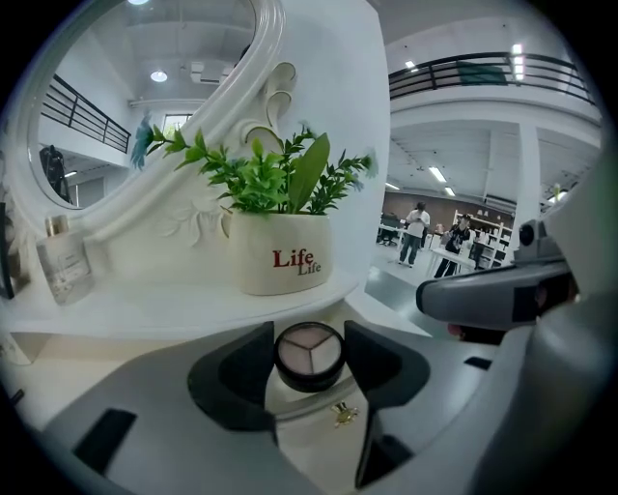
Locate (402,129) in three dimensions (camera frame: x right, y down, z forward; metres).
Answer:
(1.594, -2.035, 1.789)

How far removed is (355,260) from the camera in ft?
1.46

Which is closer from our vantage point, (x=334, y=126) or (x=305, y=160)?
(x=305, y=160)

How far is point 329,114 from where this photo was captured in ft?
0.81

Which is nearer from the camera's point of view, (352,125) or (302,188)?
(302,188)

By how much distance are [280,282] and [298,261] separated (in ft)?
0.09

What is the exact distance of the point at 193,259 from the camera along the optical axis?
17.7 centimetres

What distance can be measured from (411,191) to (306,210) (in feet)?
20.58

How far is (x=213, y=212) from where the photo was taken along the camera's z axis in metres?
0.18

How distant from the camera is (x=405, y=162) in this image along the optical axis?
3.31 meters

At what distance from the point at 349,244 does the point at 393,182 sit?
5639mm

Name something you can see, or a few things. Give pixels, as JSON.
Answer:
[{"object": "compact", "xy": [310, 353]}]

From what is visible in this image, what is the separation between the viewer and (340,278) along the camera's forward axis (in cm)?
18.6

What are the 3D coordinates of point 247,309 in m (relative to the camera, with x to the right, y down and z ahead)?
(-0.053, 0.054, 0.119)

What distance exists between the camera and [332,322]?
0.20 m

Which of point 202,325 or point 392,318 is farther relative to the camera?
point 392,318

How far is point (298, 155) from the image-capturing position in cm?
13.9
